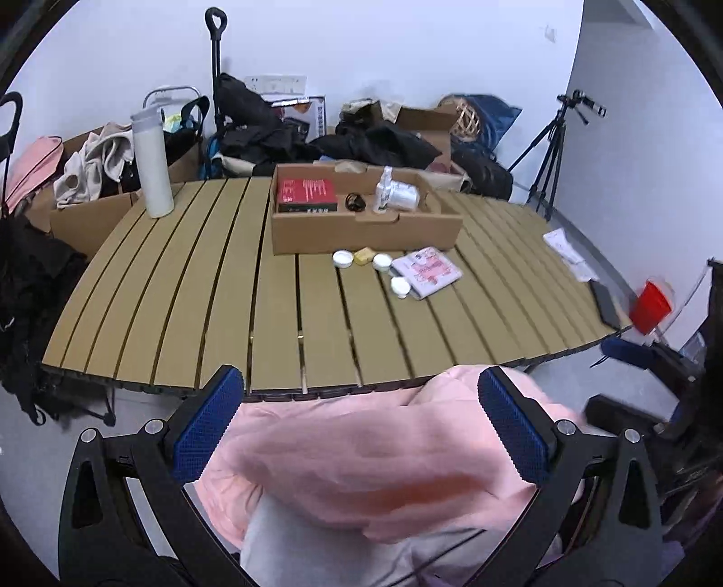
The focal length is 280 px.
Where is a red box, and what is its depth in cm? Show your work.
Location: (307, 195)
Endpoints: (276, 195), (336, 195)
Apparent size = 336 − 276 = 60 px
Actual size ≈ 10.9 cm
Depth = focal length × actual size ÷ apparent size = 280 × 10.9 ÷ 60 = 50.9 cm
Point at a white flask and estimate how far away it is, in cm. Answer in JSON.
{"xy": [152, 165], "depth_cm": 37.1}
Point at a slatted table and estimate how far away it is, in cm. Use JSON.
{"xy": [226, 288], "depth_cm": 34.4}
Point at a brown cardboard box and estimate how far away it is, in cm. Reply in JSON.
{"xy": [361, 230], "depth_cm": 41.1}
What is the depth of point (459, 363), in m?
0.316
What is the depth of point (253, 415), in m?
0.238
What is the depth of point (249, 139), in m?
0.667
